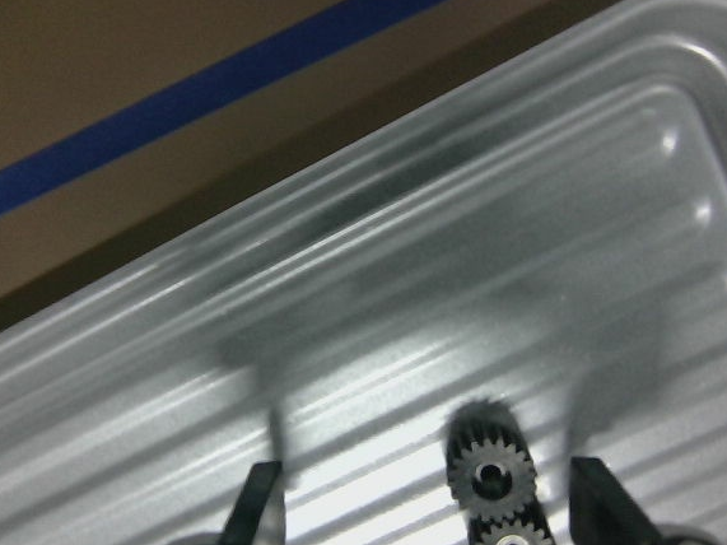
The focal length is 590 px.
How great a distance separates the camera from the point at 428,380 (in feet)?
0.50

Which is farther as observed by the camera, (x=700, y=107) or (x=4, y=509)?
(x=4, y=509)

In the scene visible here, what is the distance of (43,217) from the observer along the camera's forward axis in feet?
0.51

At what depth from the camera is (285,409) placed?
0.16m

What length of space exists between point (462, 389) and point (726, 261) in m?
0.07

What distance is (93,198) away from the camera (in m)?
0.15

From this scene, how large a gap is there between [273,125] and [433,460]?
9.6cm

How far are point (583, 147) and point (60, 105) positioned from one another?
0.13 meters

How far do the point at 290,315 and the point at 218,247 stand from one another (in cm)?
2.5

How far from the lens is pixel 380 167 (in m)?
0.14

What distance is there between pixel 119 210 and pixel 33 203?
2.2 centimetres

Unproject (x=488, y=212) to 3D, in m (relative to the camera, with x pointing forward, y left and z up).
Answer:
(0.147, -0.031, 0.015)

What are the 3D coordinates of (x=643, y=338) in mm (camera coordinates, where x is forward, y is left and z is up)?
(149, -71, -17)

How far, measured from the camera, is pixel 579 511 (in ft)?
0.47

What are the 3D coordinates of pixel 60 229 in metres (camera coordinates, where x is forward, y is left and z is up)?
(0.155, 0.079, 0.011)

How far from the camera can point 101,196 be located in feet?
0.50

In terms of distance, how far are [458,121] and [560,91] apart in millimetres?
26

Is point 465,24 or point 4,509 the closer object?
point 465,24

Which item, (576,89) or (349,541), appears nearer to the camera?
(576,89)

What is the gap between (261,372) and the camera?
0.510ft

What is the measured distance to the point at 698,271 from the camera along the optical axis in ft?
0.48
